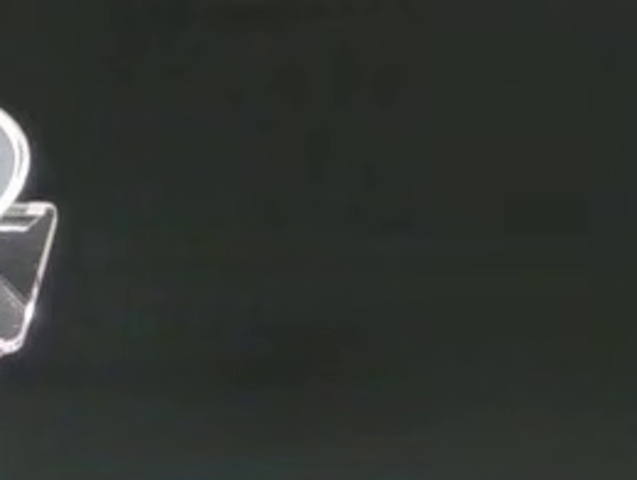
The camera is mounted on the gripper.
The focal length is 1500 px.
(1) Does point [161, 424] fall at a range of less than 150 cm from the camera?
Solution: yes
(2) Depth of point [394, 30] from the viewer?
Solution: 98.5 cm
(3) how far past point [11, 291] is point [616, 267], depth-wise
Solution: 29.4 cm
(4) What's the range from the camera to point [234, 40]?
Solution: 98.0 cm
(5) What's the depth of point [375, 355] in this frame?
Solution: 73.6 cm
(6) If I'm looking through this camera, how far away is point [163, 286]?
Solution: 78.5 cm
